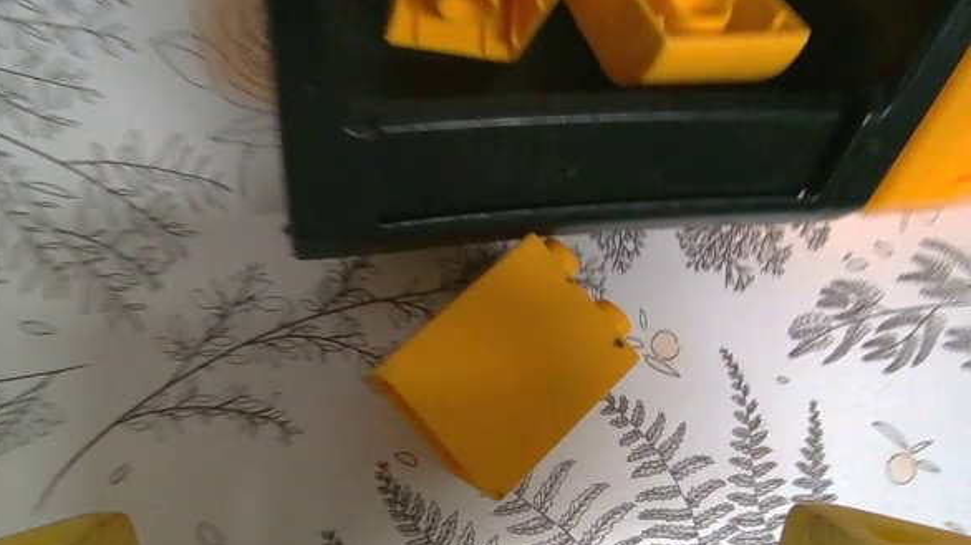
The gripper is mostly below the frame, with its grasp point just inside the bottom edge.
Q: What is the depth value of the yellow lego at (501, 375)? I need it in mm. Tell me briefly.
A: Estimated at 116 mm.
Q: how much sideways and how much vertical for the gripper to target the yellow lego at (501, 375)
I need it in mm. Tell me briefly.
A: Translate 8 mm to the right and 10 mm up.
